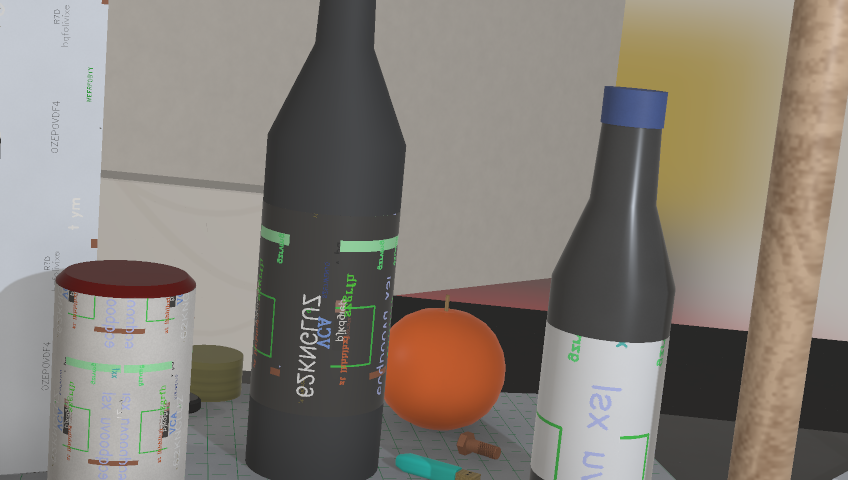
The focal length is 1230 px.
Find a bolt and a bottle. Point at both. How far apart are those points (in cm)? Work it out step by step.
Bolt: at (476, 446), depth ≈ 73.3 cm
Bottle: at (609, 310), depth ≈ 57.0 cm
Gap in the image plane ≈ 10.6 cm
Depth gap = 73.3 − 57.0 = 16.3 cm
Distance = √(gap in the image plane² + depth gap²) = √(10.6² + 16.3²) = 19.4 cm
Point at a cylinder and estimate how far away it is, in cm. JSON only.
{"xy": [216, 373], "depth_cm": 79.2}
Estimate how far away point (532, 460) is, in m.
0.610
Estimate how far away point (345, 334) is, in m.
0.655
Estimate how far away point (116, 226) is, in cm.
294.9
